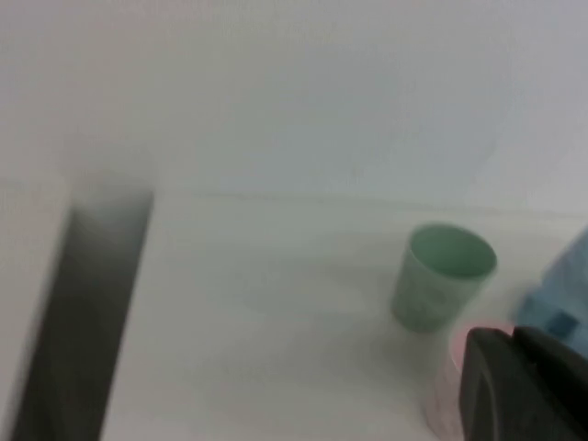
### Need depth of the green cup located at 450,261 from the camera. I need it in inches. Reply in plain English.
From the viewpoint of this photo, the green cup located at 450,261 is 20.8 inches away.

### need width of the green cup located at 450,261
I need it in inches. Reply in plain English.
To grasp the green cup located at 450,261, the gripper must open about 2.6 inches.

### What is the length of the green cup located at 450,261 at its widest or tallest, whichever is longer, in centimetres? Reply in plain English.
Based on the photo, the length of the green cup located at 450,261 is estimated at 10.7 centimetres.

